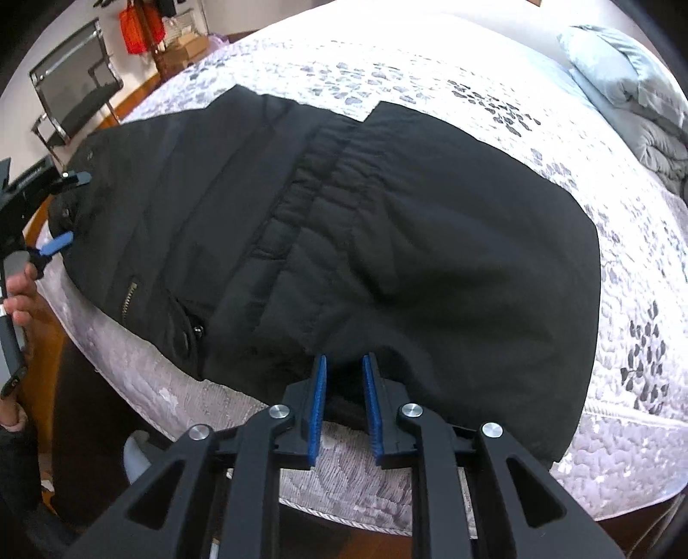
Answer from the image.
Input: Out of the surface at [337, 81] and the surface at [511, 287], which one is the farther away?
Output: The surface at [337, 81]
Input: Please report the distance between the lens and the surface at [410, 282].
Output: 13.4 centimetres
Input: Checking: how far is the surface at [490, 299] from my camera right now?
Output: 12.5 centimetres
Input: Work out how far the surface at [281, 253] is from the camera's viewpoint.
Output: 14.5 centimetres
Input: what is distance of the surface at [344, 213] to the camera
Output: 14.4 centimetres
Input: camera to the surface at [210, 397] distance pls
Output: 15.9 centimetres
